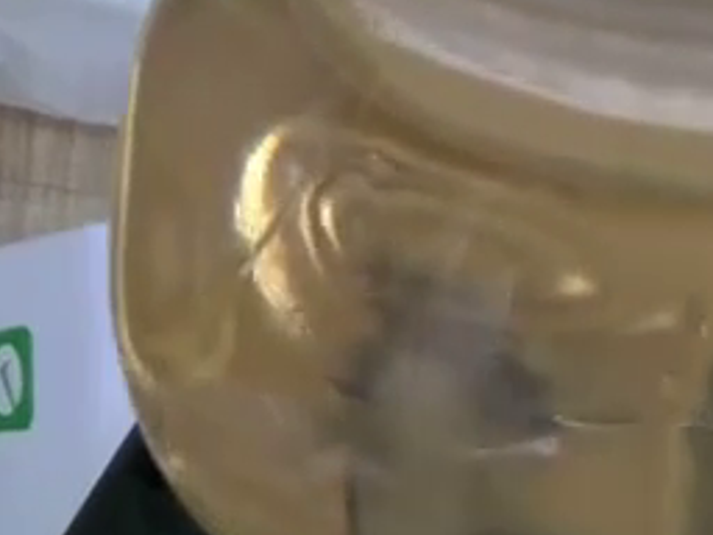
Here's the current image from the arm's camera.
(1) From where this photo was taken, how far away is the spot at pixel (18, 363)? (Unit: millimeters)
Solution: 167 millimeters.
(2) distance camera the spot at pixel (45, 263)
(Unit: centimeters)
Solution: 16.5 centimeters.
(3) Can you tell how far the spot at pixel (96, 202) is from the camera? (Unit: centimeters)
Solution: 21.6 centimeters.
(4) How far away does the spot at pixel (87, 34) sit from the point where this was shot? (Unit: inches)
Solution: 6.3 inches.
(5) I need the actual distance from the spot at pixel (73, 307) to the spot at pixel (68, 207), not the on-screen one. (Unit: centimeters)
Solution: 5.7 centimeters.
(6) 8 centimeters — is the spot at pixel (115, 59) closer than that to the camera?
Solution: No.
